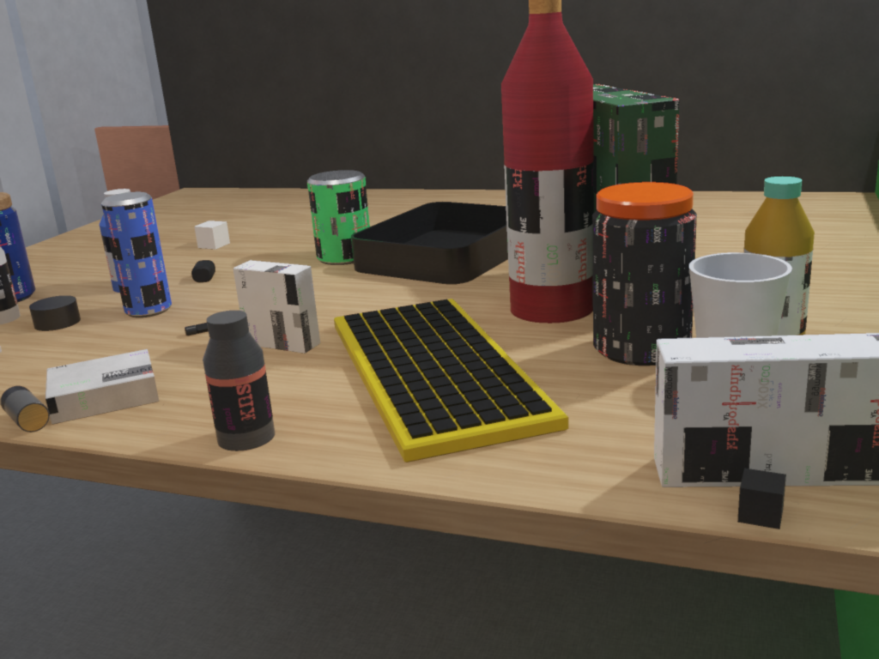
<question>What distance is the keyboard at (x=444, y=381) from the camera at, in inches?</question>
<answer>about 29 in</answer>
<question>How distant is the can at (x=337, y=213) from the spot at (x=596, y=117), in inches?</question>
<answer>about 15 in</answer>
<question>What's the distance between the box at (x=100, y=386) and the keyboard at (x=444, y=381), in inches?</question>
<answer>about 12 in</answer>
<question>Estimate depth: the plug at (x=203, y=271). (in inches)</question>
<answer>about 43 in</answer>
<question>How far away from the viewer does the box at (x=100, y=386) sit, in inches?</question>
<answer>about 29 in</answer>
